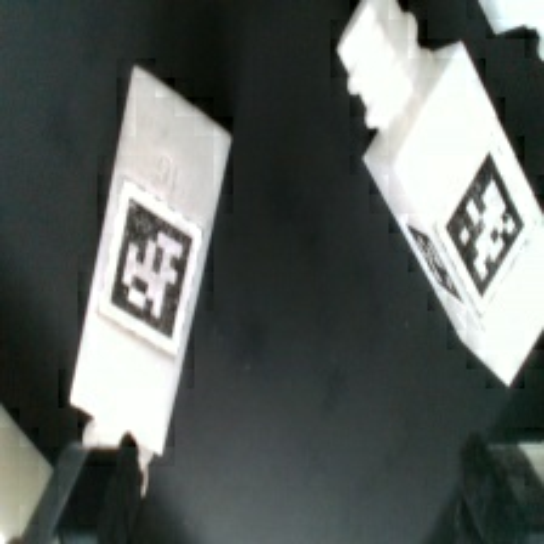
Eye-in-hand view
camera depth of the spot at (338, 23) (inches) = 5.7
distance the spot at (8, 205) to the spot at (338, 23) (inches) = 5.1
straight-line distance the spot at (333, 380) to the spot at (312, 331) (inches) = 0.6
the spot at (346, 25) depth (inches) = 5.7
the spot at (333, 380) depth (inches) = 6.3
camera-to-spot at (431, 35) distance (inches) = 5.9
